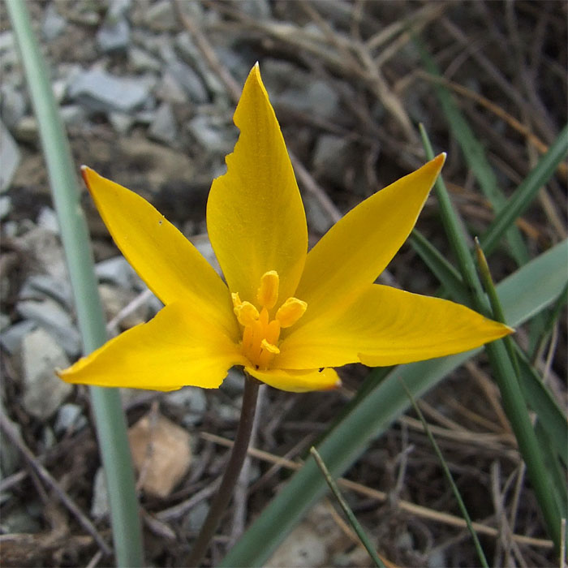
Question: Which is the more distant of the tulip flower seen at x=270, y=278 and the gray rock seen at x=42, y=374?
Answer: The gray rock.

Question: real length of the gray rock seen at x=42, y=374?
Answer: close to 0.6 inches

Question: From this photo, how wide is the yellow petal seen at x=257, y=202?
Answer: That'd be about 0.4 inches.

